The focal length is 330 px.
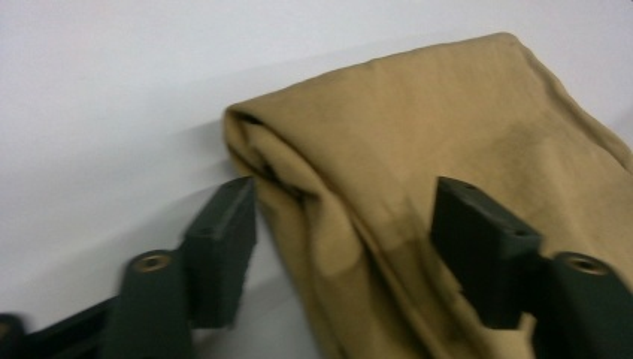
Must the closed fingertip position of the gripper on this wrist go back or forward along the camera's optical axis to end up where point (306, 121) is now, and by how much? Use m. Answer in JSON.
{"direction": "back", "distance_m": 0.023}

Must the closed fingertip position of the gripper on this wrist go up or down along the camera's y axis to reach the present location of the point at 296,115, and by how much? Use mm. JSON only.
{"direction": "up", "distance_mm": 25}

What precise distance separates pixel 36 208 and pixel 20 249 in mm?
12

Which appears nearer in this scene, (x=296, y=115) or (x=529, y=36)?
(x=296, y=115)

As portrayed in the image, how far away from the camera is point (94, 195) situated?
102 millimetres

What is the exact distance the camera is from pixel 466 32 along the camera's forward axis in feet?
0.714

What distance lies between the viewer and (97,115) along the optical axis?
0.114m

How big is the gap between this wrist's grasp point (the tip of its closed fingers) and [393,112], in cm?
3.7

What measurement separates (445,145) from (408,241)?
55 millimetres

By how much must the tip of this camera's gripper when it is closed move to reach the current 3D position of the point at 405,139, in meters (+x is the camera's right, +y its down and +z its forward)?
(0.022, -0.021, 0.001)

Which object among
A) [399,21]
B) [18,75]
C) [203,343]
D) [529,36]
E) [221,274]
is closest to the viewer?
[221,274]

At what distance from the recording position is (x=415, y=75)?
13.5cm

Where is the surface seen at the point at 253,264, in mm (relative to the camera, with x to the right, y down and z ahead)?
(-21, 28, 106)

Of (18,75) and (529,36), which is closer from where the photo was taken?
(18,75)

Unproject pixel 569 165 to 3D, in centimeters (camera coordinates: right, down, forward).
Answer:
(10.7, -0.6, 13.6)

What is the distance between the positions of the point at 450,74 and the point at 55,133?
158 mm

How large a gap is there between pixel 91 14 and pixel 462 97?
0.535 ft

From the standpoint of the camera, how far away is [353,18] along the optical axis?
0.614ft

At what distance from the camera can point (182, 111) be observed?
0.411 feet

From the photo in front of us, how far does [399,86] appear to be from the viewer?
126 millimetres

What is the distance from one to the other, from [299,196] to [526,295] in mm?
57

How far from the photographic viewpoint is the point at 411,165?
0.357 ft

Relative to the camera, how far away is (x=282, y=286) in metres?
0.105

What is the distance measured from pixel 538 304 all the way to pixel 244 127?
8.0cm

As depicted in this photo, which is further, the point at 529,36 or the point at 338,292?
the point at 529,36

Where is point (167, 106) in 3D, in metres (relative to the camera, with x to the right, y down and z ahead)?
(-0.057, -0.028, 0.124)

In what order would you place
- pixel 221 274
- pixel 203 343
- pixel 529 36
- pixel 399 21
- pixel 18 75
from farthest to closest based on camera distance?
pixel 529 36 → pixel 399 21 → pixel 18 75 → pixel 203 343 → pixel 221 274
